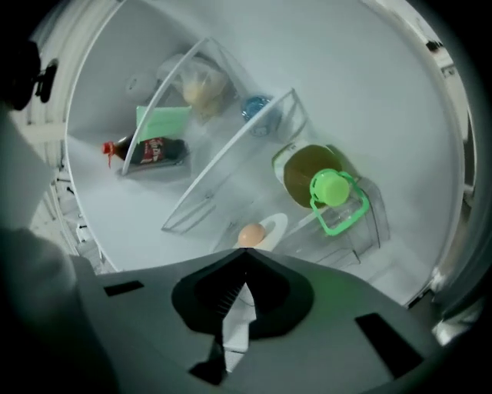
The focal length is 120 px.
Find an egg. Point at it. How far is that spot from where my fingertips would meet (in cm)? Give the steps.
Where the fingertips would meet: pixel (239, 249), depth: about 10.7 cm
Egg: pixel (251, 234), depth: about 21.3 cm
Forward = object depth - fingertip depth = 21.3 - 10.7 = 10.6 cm
Right of the fingertips: about 1.7 cm
Down from the fingertips: about 2.1 cm
Total distance = sqrt(forward^2 + right^2 + down^2) = sqrt(10.6^2 + 1.7^2 + 2.1^2) = 10.9 cm
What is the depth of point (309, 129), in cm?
18.4
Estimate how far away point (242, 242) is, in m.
0.22
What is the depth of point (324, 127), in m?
0.14
